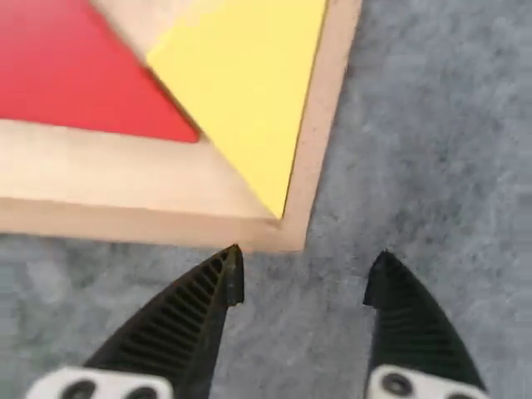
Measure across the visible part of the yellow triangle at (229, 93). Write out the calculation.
Real size ≈ 4.8 cm
Opposite edges: (160, 79), (304, 109)
Size in the image = sqrt((304 - 160)^2 + (109 - 79)^2) = 147 px
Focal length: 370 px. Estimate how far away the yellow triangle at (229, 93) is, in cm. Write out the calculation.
Depth = focal length * real size / size in the image = 370 * 4.8 / 147 = 12.1 cm
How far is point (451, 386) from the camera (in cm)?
7.1
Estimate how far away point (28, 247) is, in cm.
14.1
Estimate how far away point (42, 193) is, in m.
0.13
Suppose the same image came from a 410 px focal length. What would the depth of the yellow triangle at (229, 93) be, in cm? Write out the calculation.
Depth = focal length * real size / size in the image = 410 * 4.8 / 147 = 13.4 cm
